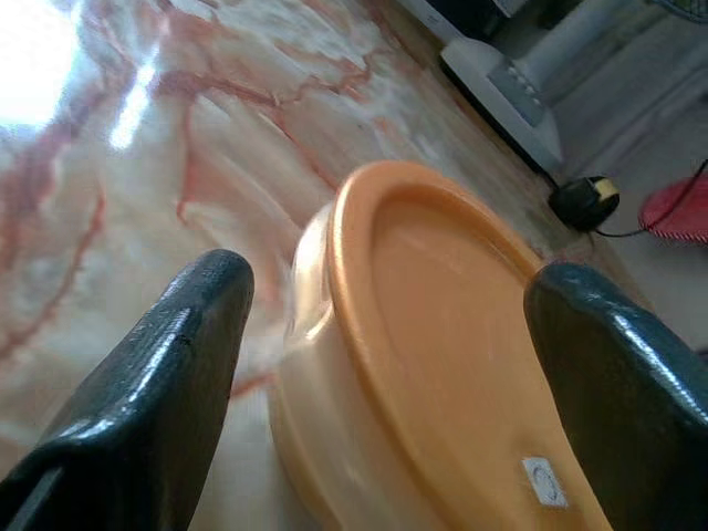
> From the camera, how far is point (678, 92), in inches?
~28.0 in.
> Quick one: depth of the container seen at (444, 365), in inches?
~4.8 in.
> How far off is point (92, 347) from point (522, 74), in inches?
~29.3 in.
